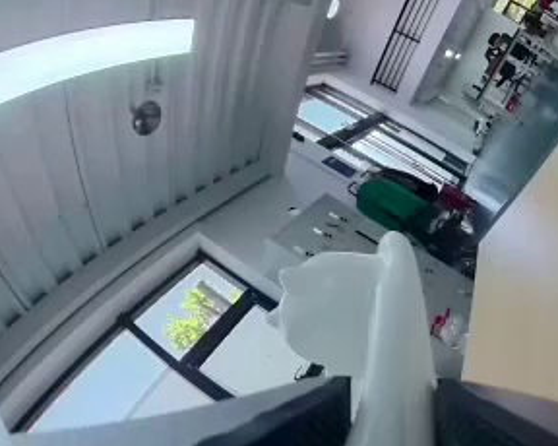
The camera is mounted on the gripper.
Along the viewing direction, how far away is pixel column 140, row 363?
Close to 211.4cm.
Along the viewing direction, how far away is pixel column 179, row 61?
Close to 182.5cm.
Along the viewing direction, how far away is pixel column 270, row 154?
Close to 309.1cm.
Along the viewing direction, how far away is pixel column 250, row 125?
Close to 279.4cm.
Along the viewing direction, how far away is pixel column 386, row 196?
Close to 280.7cm.
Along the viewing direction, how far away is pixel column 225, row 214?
Close to 277.6cm.
